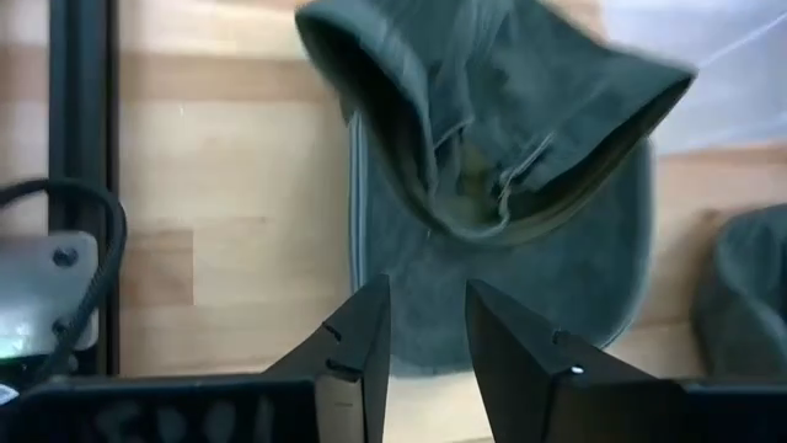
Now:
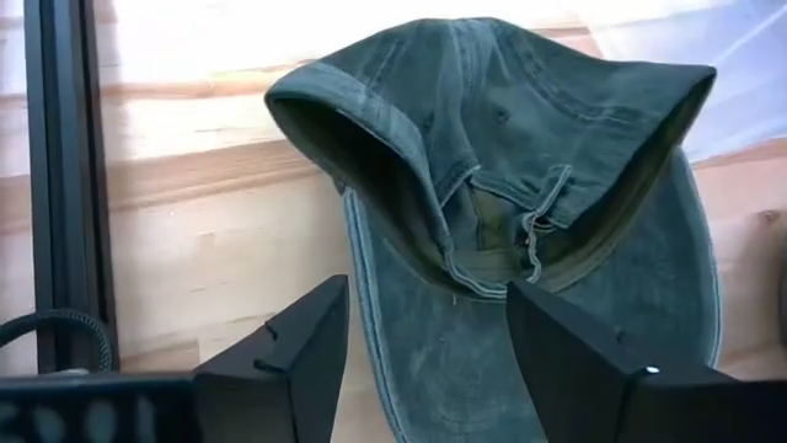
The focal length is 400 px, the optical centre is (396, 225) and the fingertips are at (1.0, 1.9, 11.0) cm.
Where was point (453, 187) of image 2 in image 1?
[446, 133]
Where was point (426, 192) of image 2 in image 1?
[423, 134]
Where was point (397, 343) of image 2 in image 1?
[374, 260]
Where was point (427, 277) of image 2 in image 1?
[410, 210]
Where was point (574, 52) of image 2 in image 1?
[579, 32]
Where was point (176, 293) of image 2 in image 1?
[178, 183]
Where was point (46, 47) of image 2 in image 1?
out of view
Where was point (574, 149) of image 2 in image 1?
[559, 121]
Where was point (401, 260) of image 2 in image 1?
[390, 189]
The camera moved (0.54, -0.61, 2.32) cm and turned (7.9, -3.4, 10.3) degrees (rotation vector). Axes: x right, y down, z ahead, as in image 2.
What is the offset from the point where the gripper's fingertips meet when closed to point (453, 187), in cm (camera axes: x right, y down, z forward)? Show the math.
In image 1: (446, 133)
Lens distortion: small
Corrected for the turn = (446, 133) rotated by (-7.9, 3.4, -10.3) degrees = (457, 179)
Parallax in y = 179 - 187 = -8 px, too small to triangulate
Depth: about 19.5 cm
Right of the camera = (x - centre x) * depth / focal length = (453 - 396) * 19.5 / 400 = 2.8 cm
Down from the camera = (y - centre y) * depth / focal length = (187 - 225) * 19.5 / 400 = -1.9 cm
Offset = (right, down, depth) - fingertips = (2.8, -1.9, 19.5) - (1.0, 1.9, 11.0) = (1.8, -3.8, 8.5) cm
Between the fingers? no
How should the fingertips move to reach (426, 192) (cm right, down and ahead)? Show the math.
In image 1: (423, 134)
Lens distortion: small
Corrected for the turn = (423, 134) rotated by (-7.9, 3.4, -10.3) degrees = (434, 185)
Parallax in x = 434 - 426 = 8 px, too small to triangulate
Depth: about 16.4 cm
Right of the camera = (x - centre x) * depth / focal length = (426 - 396) * 16.4 / 400 = 1.2 cm
Down from the camera = (y - centre y) * depth / focal length = (192 - 225) * 16.4 / 400 = -1.4 cm
Offset = (right, down, depth) - fingertips = (1.2, -1.4, 16.4) - (1.0, 1.9, 11.0) = (0.2, -3.3, 5.4) cm
Between the fingers? no
